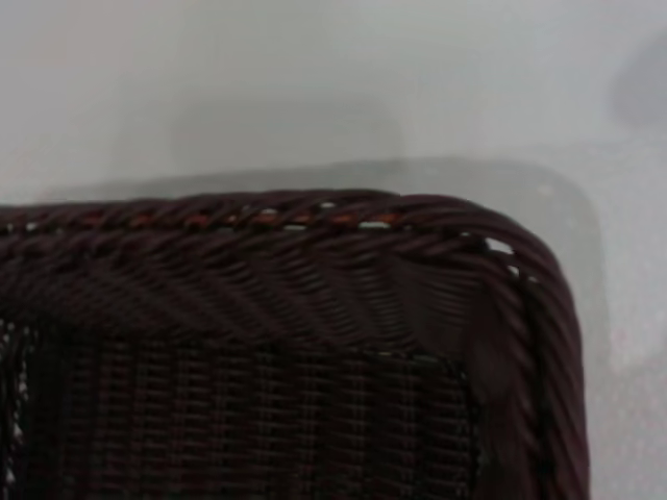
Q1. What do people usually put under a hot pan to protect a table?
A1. A trivet

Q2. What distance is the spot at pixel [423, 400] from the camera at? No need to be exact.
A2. approximately 28 cm

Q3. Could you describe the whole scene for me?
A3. A dark brown woven container with a rounded corner fills the lower part of the view, seen from above so its inside shows. It sits against a plain, pale grey-white surface with soft shadows. The picture is a little blurry.

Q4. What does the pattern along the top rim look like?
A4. Twisted, rope-like strands

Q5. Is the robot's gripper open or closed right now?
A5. Can't tell, no gripper is visible

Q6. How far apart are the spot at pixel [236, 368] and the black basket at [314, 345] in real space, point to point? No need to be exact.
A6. approximately 4 cm

